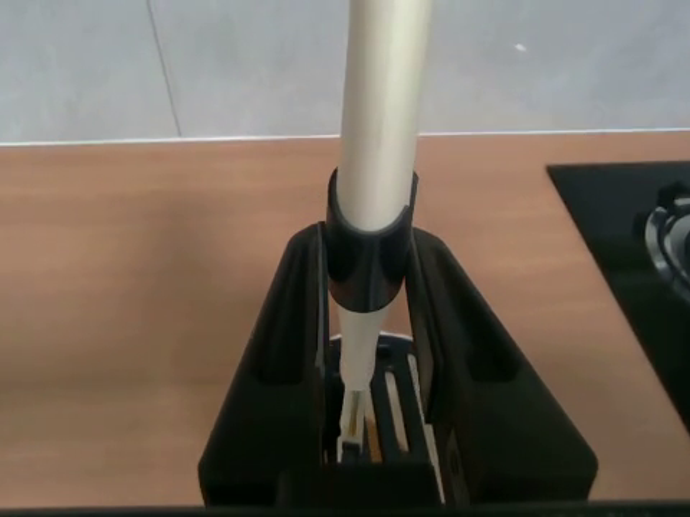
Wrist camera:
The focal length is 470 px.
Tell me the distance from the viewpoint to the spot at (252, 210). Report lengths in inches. Around 22 inches
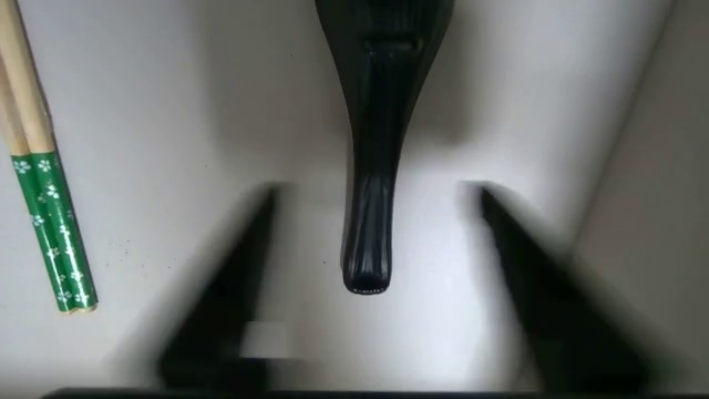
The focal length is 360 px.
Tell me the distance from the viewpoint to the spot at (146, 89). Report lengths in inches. Around 6 inches
